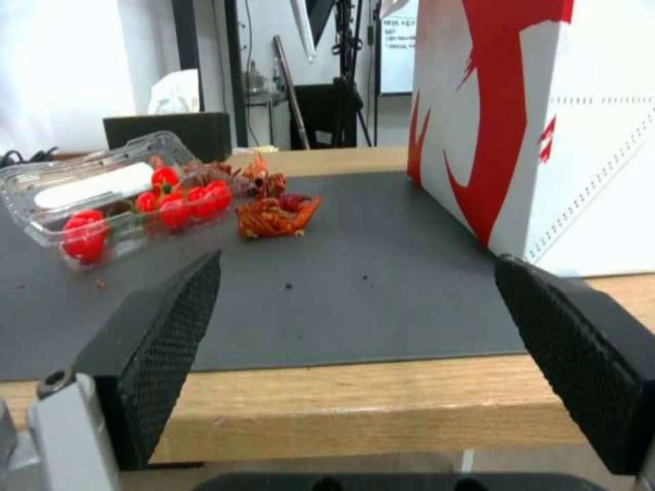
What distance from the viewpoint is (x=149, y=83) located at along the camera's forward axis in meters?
0.795

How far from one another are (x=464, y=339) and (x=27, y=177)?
482mm

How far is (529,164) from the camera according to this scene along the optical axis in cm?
23.0

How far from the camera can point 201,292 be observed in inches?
4.19

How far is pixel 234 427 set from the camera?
0.160 m

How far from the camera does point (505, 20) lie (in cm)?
24.4

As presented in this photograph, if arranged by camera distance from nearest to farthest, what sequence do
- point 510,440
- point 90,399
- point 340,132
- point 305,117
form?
point 90,399 → point 510,440 → point 340,132 → point 305,117

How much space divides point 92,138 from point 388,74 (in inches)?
82.99

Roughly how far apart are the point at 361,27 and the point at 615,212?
8.094 ft

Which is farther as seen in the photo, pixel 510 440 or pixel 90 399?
pixel 510 440

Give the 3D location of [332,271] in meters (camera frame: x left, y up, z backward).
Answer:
(-0.003, -0.016, -0.274)

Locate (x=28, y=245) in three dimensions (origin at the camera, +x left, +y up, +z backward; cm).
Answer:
(31.4, 0.0, -33.8)

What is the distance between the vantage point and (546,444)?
0.162 metres

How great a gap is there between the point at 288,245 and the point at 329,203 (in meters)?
0.115

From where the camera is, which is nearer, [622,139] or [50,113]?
[622,139]

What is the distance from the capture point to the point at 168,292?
93mm

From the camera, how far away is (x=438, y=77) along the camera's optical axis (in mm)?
361
